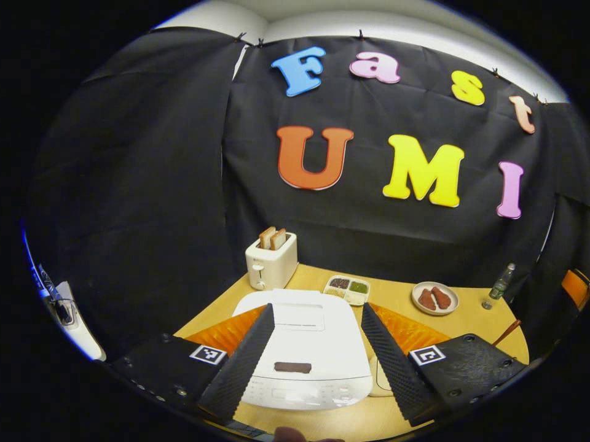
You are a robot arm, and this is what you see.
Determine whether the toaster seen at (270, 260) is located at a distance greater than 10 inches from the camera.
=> yep
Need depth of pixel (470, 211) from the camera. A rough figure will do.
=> Close to 22 inches.
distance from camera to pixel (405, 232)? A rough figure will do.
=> 27 inches or so.
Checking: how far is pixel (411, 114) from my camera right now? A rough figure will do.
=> 22 inches, roughly.
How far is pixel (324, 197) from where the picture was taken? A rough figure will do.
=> The camera is 30 inches from pixel (324, 197).
